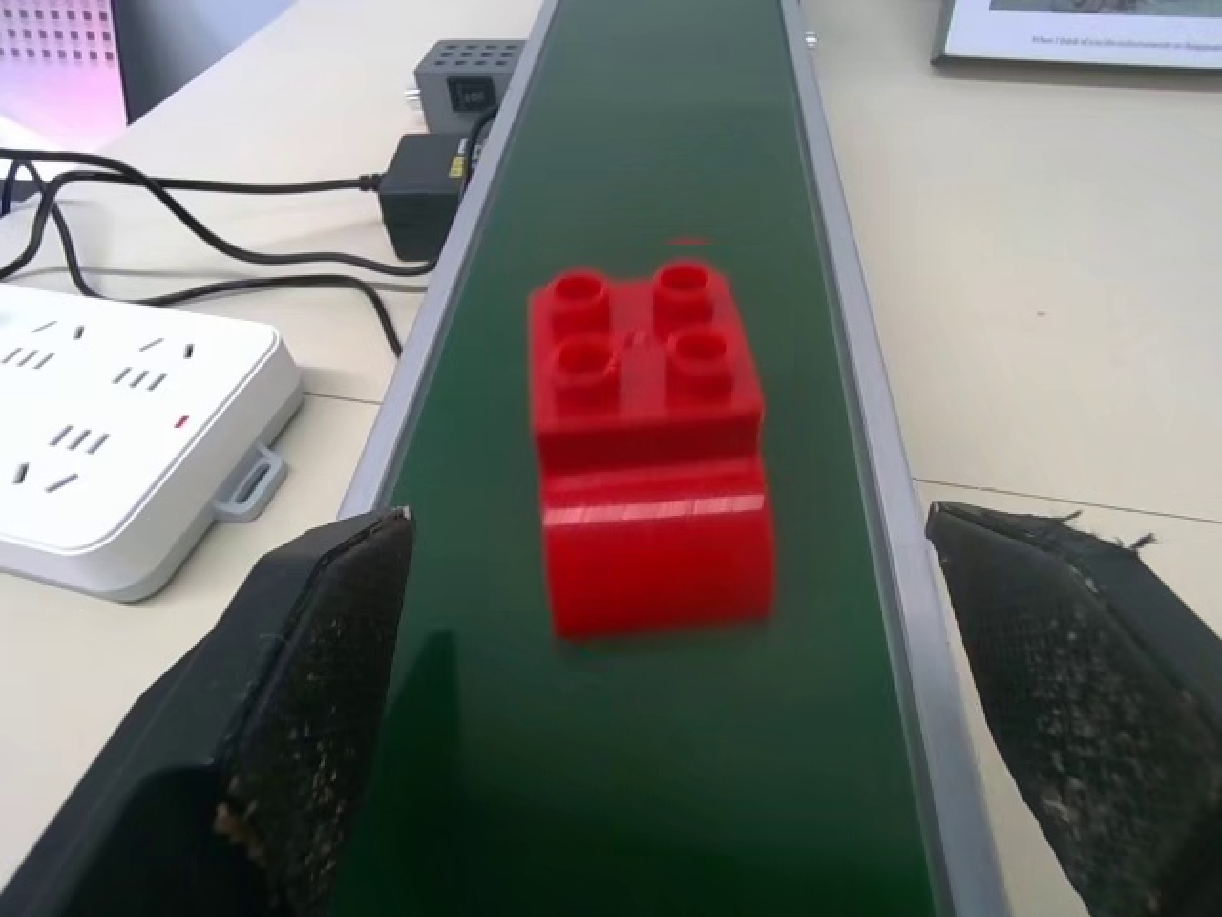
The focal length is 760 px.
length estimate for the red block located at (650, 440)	61 mm
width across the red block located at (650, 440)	33 mm
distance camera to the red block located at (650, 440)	111 mm
